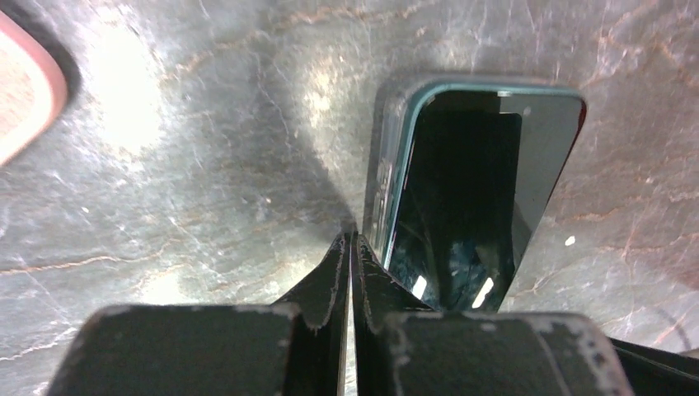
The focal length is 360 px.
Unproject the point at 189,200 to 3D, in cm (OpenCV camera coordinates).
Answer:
(-5.8, 0.0, 12.4)

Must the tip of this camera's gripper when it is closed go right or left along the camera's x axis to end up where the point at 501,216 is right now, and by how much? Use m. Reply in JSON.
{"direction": "right", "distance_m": 0.071}

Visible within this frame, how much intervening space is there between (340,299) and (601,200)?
183mm

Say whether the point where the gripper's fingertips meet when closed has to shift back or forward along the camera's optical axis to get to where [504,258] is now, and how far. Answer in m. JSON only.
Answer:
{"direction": "forward", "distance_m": 0.032}

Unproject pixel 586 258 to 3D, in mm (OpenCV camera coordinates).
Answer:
(144, 37, 219)

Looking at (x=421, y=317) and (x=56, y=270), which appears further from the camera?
(x=56, y=270)

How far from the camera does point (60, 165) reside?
0.107 meters

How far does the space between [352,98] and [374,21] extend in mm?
25

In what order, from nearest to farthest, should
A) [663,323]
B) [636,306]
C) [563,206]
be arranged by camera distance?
[563,206] → [636,306] → [663,323]

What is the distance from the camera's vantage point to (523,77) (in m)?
0.143

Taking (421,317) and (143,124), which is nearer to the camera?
(421,317)

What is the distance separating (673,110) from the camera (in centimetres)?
18.0

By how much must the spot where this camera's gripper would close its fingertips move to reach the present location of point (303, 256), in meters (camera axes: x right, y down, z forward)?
(-0.020, 0.006, 0.002)

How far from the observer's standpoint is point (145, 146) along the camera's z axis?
4.39 inches

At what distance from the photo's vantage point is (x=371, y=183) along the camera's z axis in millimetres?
144

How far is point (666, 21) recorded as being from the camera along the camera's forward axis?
0.152 m

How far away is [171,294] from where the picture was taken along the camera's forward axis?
140 millimetres

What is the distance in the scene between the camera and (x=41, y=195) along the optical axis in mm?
109

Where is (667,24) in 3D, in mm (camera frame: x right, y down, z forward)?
(135, -76, 153)

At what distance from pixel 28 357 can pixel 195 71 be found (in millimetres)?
127

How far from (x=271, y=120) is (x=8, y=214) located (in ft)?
0.280

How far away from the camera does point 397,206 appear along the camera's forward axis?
0.147 meters

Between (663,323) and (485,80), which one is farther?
(663,323)

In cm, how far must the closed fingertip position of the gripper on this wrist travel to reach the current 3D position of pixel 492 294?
9.2

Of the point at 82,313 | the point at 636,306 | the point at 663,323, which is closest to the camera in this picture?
the point at 82,313

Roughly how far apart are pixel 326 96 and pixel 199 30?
0.139 ft

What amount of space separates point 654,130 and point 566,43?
86 mm
